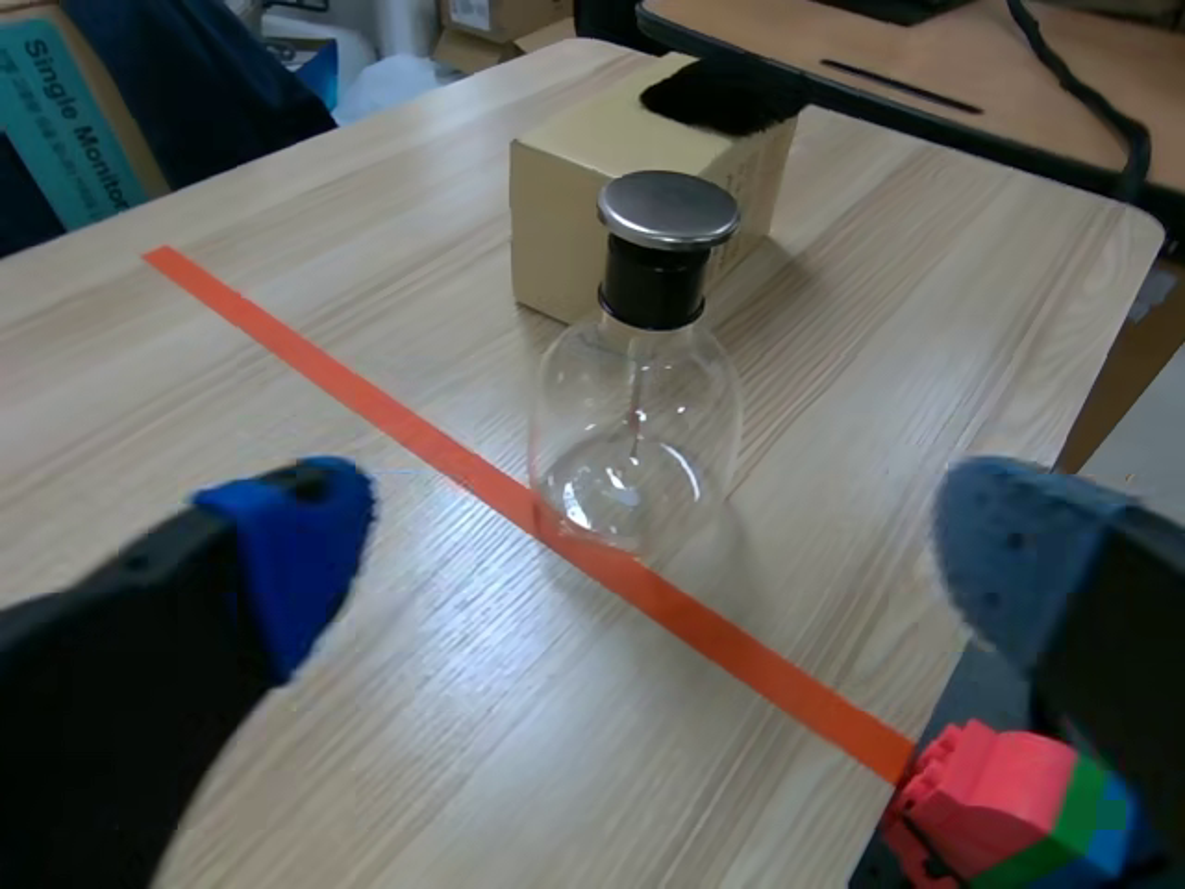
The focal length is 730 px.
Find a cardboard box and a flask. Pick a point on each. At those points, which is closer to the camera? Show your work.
Cardboard box: pixel (76, 137), depth ≈ 52.6 cm
Flask: pixel (636, 417), depth ≈ 28.8 cm
Compare the depths: 28.8 < 52.6
Closer to the camera: flask
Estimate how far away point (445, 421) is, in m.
0.380
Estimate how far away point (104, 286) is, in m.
0.444
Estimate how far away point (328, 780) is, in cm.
26.2
